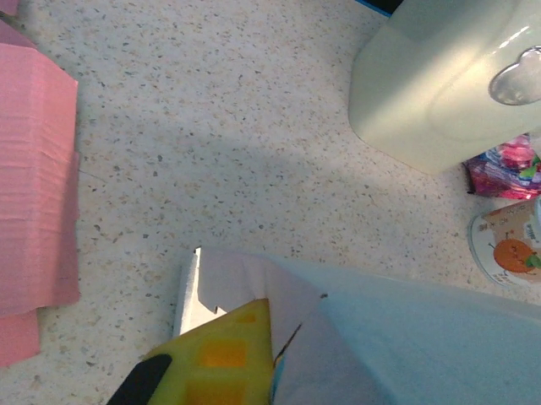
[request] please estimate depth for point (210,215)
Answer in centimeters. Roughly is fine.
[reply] 21 cm
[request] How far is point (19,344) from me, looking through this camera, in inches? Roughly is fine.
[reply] 6 in
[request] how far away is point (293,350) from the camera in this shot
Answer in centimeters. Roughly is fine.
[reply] 6 cm
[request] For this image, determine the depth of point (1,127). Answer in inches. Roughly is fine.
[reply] 6 in
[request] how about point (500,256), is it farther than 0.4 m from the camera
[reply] nope
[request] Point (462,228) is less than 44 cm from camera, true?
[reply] yep
